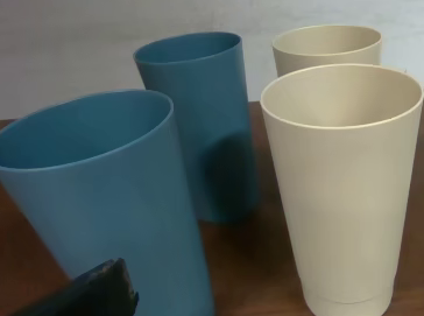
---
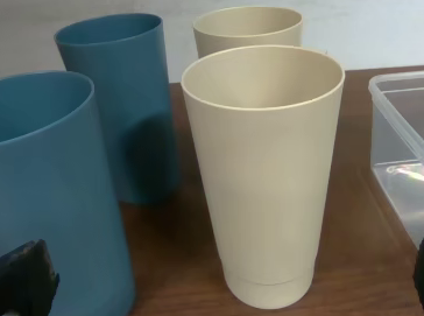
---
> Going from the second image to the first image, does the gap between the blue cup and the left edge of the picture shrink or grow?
Grow
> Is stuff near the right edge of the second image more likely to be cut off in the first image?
Yes
